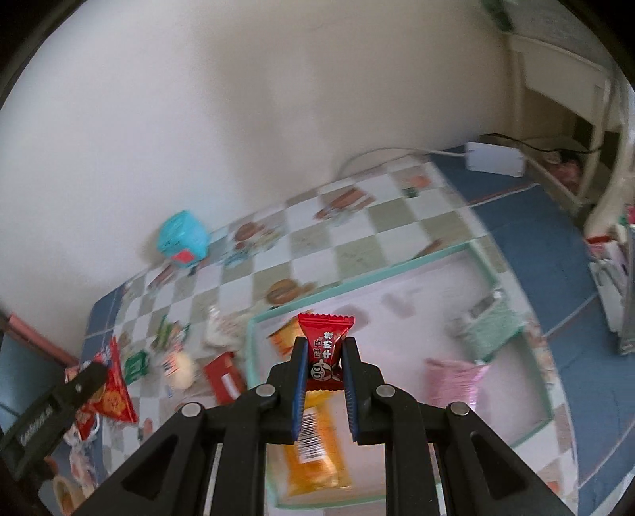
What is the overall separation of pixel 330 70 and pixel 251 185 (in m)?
0.26

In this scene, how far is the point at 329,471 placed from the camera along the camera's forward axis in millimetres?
169

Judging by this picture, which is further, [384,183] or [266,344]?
[384,183]

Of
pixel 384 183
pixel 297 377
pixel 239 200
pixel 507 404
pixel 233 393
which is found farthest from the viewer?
pixel 239 200

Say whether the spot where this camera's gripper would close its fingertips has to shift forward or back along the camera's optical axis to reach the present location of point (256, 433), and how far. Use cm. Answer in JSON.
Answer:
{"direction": "back", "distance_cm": 7.3}

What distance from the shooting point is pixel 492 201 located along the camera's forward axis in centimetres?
30.9

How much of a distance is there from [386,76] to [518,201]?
0.30 meters

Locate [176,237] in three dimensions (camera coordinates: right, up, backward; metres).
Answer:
(-0.266, 0.078, -0.387)

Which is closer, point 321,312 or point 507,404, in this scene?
point 507,404

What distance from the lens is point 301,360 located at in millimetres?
97

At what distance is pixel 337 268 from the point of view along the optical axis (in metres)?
0.34

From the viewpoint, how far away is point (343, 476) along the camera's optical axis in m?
0.17

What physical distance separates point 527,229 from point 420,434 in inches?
14.58

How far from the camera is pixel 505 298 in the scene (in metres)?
0.19

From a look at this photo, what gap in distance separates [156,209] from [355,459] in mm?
554

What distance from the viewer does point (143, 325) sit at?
41.7cm

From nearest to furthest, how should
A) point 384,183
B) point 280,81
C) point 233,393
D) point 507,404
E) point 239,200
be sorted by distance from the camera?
point 507,404 < point 233,393 < point 280,81 < point 384,183 < point 239,200

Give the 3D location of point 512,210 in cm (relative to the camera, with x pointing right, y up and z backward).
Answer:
(30.2, 11.0, -28.9)

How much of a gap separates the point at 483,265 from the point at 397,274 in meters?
0.11

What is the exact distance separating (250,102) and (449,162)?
0.37 meters

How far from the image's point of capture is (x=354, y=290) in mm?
290

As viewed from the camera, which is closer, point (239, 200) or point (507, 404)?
point (507, 404)

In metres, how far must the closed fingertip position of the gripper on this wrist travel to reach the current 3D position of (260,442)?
0.08

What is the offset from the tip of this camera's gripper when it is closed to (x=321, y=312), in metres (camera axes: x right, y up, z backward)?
(-0.002, -0.004, -0.172)

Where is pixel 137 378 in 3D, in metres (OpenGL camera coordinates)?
(-0.348, -0.187, -0.337)

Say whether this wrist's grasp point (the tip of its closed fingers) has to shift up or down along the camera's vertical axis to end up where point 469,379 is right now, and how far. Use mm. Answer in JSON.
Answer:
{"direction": "down", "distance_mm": 51}

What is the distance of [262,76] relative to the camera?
27.4 cm
